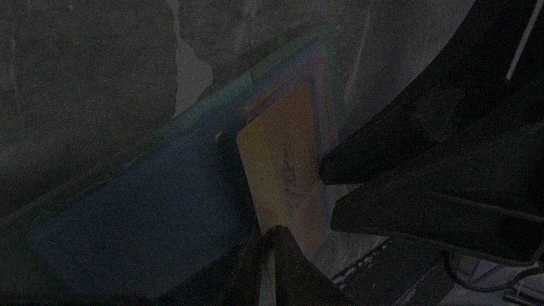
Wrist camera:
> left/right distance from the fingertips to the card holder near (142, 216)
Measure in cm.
left 5.0
